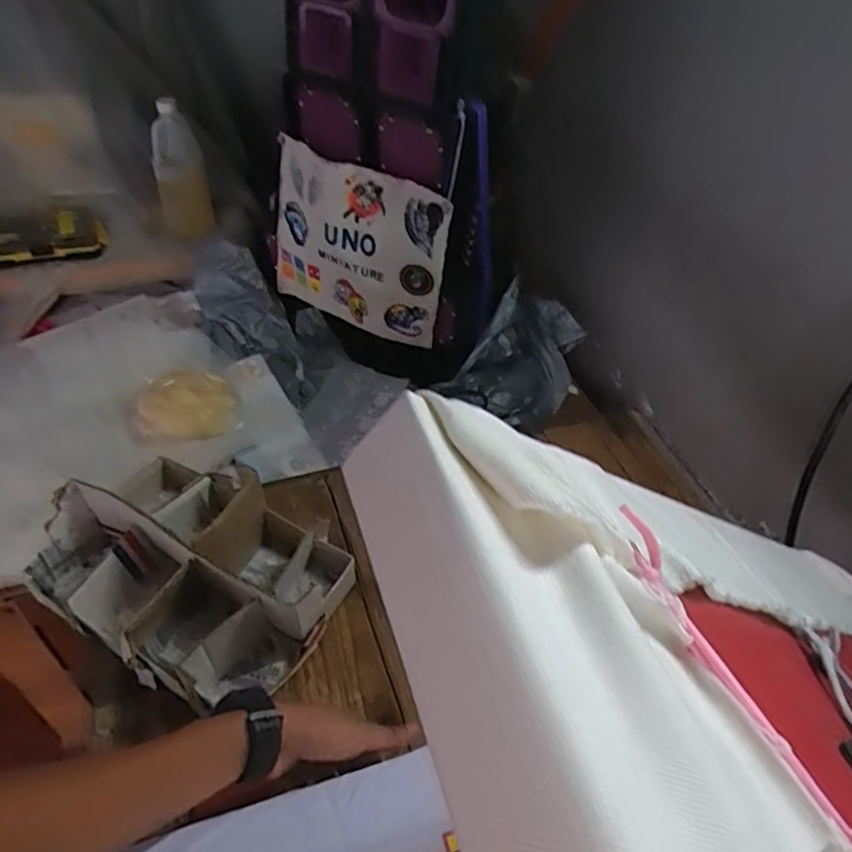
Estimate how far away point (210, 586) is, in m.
0.616
